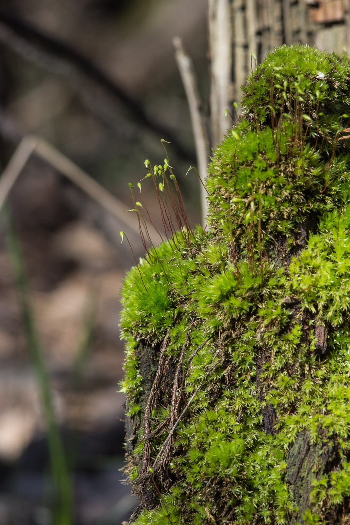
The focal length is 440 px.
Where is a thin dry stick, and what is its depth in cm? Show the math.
Position in the image: (195, 117)
Opposite edges: (178, 36), (206, 222)
Span in the image = sqrt((206 - 178)^2 + (222 - 36)^2) = 188 px
Physical span ≈ 7.0 cm
Depth = focal length * physical span / span in the image = 440 * 7.0 / 188 = 16.4 cm
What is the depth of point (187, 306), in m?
0.094
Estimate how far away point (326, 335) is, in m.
0.086
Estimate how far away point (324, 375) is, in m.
0.085
